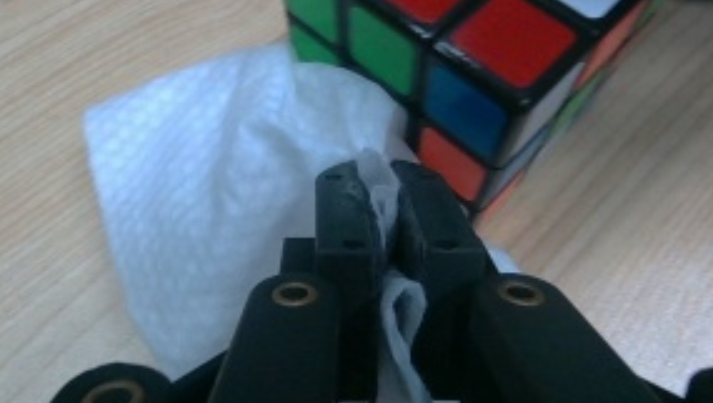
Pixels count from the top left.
[request] What's the spatial distance between the spot at pixel x=341, y=93 and the white tissue located at x=206, y=191?
A) 1.1 cm
B) 3.2 cm
C) 5.3 cm
D) 1.9 cm
[reply] B) 3.2 cm
[request] The spot at pixel x=228, y=73 is how far from the camera?
A) 11.7 cm
B) 25.2 cm
C) 54.6 cm
D) 118.1 cm
[reply] A) 11.7 cm
[request] camera to the white tissue located at x=206, y=191 distance pls
A) 3.0 cm
B) 5.5 cm
C) 18.8 cm
D) 10.2 cm
[reply] D) 10.2 cm
[request] How much more remote from the camera is the spot at pixel x=56, y=173 than the spot at pixel x=341, y=93?
A) 2.1 cm
B) 4.3 cm
C) 1.0 cm
[reply] B) 4.3 cm
